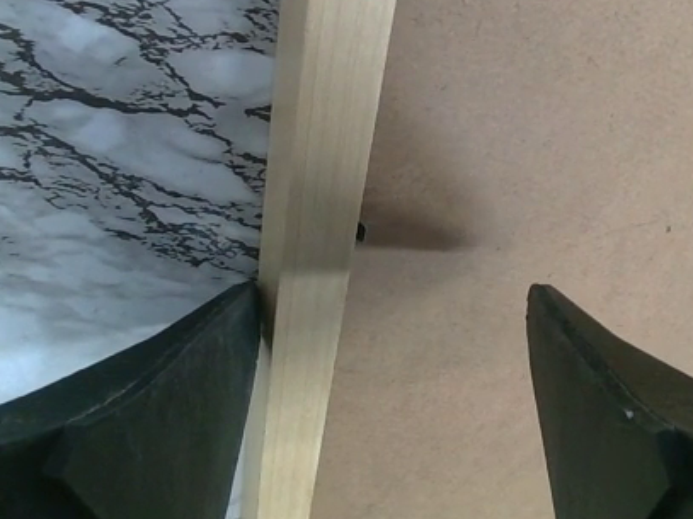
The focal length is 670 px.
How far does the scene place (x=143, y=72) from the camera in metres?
0.12

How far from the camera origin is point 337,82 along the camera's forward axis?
0.389ft

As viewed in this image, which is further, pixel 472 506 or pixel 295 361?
pixel 472 506

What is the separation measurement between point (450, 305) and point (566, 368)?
0.211 feet

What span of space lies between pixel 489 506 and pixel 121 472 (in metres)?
0.18

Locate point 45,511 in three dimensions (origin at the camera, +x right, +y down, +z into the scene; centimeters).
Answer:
(-2.9, 2.4, 7.0)

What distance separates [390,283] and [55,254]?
71 mm

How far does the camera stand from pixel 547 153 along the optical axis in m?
0.15

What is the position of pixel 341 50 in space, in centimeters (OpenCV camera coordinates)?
(-0.1, -3.7, 11.5)

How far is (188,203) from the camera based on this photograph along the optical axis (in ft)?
0.45

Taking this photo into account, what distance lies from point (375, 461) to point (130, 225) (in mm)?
106

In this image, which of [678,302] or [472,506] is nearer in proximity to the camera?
[678,302]

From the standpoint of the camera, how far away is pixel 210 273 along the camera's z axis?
0.15 metres

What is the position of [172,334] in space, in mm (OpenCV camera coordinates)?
(-28, 12, 115)

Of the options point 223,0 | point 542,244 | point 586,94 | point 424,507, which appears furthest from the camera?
point 424,507

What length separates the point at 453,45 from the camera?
12.7 centimetres

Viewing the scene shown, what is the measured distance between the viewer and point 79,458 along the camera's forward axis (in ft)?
0.25

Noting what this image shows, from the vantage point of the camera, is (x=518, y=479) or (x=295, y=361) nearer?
(x=295, y=361)

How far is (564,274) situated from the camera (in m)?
0.18

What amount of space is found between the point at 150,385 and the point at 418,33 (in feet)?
0.25

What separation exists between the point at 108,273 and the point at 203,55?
49 mm

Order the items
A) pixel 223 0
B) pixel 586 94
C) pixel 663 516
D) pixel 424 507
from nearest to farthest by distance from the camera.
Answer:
1. pixel 663 516
2. pixel 223 0
3. pixel 586 94
4. pixel 424 507

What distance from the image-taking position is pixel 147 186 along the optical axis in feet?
0.43
